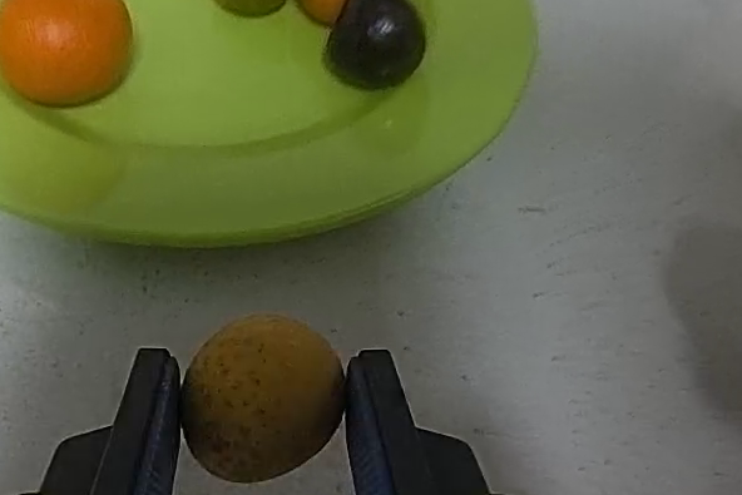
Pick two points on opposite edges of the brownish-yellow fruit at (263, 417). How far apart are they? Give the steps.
Real size ≈ 2.7 cm
Edge pixels: (263, 313), (263, 483)
Size in pixels = 483 - 313 = 170 px
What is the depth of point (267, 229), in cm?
18.1
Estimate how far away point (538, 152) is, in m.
0.226
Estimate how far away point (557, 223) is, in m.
0.209
